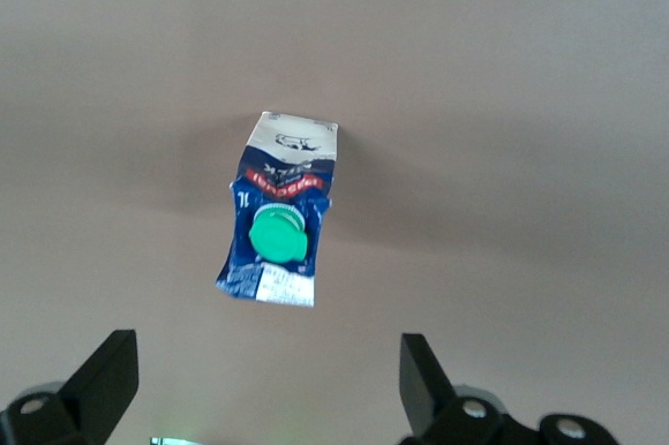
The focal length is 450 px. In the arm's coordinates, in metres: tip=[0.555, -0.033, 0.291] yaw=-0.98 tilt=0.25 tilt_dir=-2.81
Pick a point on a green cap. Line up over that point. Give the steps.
Green cap: at (278, 236)
Going straight down, the gripper lands at: (292, 228)
Gap right in the picture ≈ -0.008 m
Gap up in the picture ≈ -0.007 m
Picture right, in the arm's axes = (cos(yaw), sin(yaw)) = (cos(-0.98), sin(-0.98)) = (0.557, -0.830)
Picture up, in the arm's axes = (-sin(yaw), cos(yaw)) = (0.830, 0.557)
Move = gap right × picture right + gap up × picture up = -0.008 × (0.557, -0.830) + (-0.007) × (0.830, 0.557) = (-0.010, 0.003) m
New position = tip + move = (0.555, -0.033) + (-0.010, 0.003) = (0.545, -0.030) m
Distance to move = √((-0.010)² + 0.003²) = 0.010 m
Already lined up (within 0.02 m)? 0.010 < 0.02, so yes
